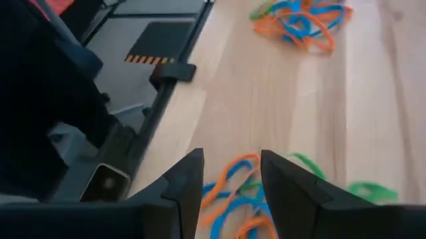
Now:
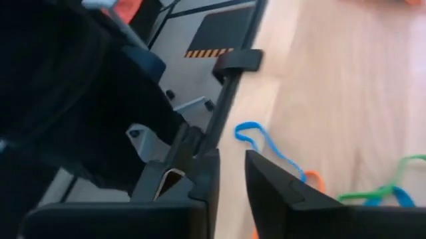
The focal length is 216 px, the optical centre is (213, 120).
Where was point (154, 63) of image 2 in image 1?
[89, 61]
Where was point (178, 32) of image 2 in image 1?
[119, 34]
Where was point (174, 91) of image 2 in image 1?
[109, 95]
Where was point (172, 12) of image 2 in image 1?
[114, 12]
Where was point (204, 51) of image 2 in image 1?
[145, 57]
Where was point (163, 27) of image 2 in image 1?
[102, 26]
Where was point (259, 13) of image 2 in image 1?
[197, 33]
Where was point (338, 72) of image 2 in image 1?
[251, 90]
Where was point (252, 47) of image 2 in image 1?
[188, 61]
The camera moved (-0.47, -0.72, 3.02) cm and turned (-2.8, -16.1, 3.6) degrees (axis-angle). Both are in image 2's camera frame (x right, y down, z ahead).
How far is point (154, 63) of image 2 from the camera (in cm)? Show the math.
Same point in image 1: (89, 61)
Lens distortion: small
Without the rotation = (89, 61) rotated by (2.8, 16.1, -3.6) degrees = (156, 62)
Shift in x = 156 - 154 = 2 px, too small to triangulate
Estimated depth: about 92.2 cm
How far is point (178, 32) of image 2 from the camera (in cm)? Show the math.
Same point in image 1: (119, 34)
Lens distortion: small
Without the rotation = (119, 34) rotated by (2.8, 16.1, -3.6) degrees = (179, 33)
Shift in x = 179 - 178 = 1 px, too small to triangulate
Estimated depth: about 192.4 cm
